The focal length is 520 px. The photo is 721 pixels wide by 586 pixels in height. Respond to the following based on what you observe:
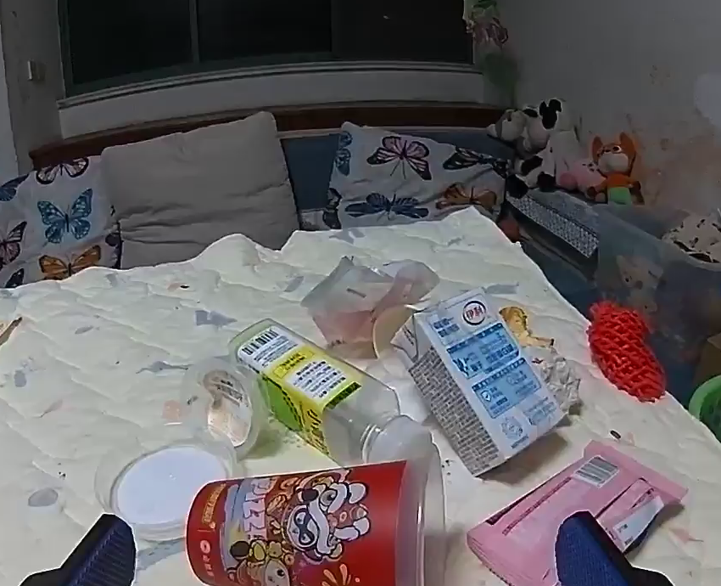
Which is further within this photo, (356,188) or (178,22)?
(178,22)

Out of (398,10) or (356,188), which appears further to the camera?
(398,10)

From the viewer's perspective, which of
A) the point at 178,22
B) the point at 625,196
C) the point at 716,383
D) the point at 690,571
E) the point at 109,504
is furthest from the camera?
the point at 178,22

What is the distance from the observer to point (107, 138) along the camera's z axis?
189.2 cm

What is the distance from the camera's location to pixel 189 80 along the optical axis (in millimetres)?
2234

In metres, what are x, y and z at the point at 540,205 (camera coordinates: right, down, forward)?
(0.599, -0.306, 1.667)

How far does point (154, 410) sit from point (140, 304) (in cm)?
22.3

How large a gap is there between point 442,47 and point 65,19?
6.301 feet

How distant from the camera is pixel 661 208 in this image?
128.5cm

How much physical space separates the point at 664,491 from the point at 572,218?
1.357 meters

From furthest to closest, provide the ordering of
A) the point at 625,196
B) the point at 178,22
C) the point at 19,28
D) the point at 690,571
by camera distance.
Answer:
the point at 178,22 > the point at 19,28 > the point at 625,196 > the point at 690,571

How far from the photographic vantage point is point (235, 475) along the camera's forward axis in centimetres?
31.7

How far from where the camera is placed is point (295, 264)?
66.5cm

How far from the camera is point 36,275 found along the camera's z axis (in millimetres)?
1461

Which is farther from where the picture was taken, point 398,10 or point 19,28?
point 398,10

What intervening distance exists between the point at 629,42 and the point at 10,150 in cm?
219.8

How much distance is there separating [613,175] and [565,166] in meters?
0.203

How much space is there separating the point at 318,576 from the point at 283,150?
1.707 meters

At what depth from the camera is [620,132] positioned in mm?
1500

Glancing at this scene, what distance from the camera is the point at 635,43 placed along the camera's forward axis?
133.3 centimetres

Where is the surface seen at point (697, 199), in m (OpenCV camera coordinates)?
(0.912, -0.288, 1.199)

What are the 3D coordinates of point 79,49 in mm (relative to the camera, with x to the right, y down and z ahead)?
(-1376, -1283, 2160)

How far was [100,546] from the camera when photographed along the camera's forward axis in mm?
85
